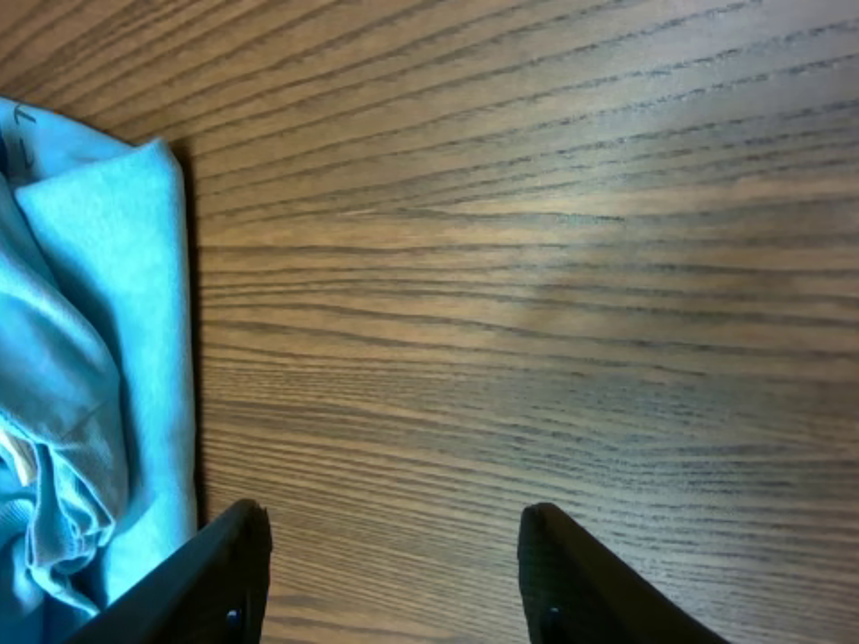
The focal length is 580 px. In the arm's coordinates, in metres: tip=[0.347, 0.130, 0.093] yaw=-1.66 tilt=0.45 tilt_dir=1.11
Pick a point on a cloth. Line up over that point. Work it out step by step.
Cloth: pixel (6, 251)
Where the gripper would land: (526, 352)
Error right in the image ≈ -0.194 m
Error up in the image ≈ 0.025 m
Image right, in the arm's axes = (cos(yaw), sin(yaw)) = (cos(-1.66), sin(-1.66)) = (-0.089, -0.996)
Image up, in the arm's axes = (-sin(yaw), cos(yaw)) = (0.996, -0.089)
Move = error right · image right + error up · image up = -0.194 · (-0.089, -0.996) + 0.025 · (0.996, -0.089) = (0.042, 0.191) m
New position = tip + move = (0.347, 0.130) + (0.042, 0.191) = (0.389, 0.321) m
Length of the move = √(0.042² + 0.191²) = 0.196 m
Lined up before moving (within 0.02 m)? 0.196 ≥ 0.02, so no
